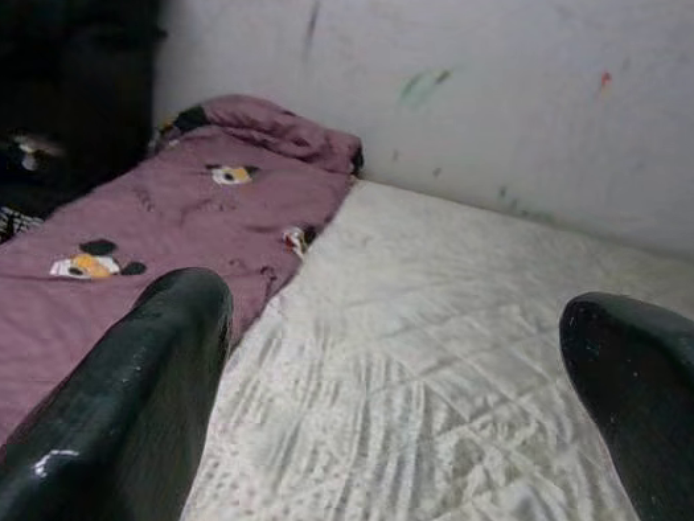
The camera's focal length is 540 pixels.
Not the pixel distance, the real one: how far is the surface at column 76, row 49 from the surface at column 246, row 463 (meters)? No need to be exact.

0.92m.

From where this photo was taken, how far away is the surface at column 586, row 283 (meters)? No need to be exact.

1.15m.

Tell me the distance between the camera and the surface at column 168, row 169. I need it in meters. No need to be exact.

1.17m.

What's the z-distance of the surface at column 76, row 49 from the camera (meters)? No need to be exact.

1.09m.

